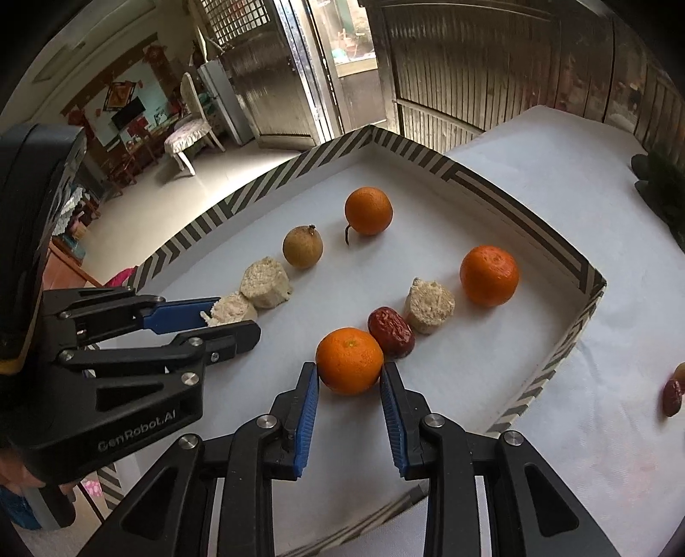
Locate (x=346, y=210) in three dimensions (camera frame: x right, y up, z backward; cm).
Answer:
(0.2, 6.0, -16.2)

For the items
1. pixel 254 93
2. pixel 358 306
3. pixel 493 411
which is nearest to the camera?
pixel 493 411

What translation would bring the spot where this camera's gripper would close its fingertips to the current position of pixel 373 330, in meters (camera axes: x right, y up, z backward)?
(0.014, 0.023, -0.001)

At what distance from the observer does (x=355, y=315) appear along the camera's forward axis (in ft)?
0.49

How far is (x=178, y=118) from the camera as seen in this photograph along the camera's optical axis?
2.88m

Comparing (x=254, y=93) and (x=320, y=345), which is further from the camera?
(x=254, y=93)

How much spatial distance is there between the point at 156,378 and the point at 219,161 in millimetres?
2699

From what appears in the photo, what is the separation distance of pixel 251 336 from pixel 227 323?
16mm

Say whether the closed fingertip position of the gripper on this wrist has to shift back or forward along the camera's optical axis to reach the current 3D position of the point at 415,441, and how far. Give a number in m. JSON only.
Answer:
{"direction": "back", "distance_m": 0.059}

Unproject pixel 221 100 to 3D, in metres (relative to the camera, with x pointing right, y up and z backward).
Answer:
(-1.108, 1.836, -1.658)

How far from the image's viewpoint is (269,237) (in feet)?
0.64

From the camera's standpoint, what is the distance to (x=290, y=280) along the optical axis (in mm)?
170

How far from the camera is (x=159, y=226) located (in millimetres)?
1805

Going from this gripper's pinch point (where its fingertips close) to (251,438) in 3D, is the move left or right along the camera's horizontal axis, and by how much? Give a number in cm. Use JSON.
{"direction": "left", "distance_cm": 2.9}

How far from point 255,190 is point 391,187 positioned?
0.11 meters

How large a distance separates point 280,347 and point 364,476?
0.09 meters

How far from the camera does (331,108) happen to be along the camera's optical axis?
1.44 m

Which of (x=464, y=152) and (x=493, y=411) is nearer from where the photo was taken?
(x=493, y=411)

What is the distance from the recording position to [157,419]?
2.54 inches

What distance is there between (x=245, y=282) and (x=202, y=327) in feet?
0.13

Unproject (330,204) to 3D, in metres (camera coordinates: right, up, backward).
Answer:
(-0.011, 0.078, -0.199)

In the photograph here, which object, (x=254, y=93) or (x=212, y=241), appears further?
(x=254, y=93)

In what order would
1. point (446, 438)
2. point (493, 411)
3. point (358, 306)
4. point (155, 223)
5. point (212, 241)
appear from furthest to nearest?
point (155, 223), point (212, 241), point (358, 306), point (493, 411), point (446, 438)

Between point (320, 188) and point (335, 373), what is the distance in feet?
0.54

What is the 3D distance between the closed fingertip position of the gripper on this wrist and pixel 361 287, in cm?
5.5

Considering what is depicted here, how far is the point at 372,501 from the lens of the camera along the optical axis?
100 mm

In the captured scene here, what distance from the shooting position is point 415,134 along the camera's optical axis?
85.8cm
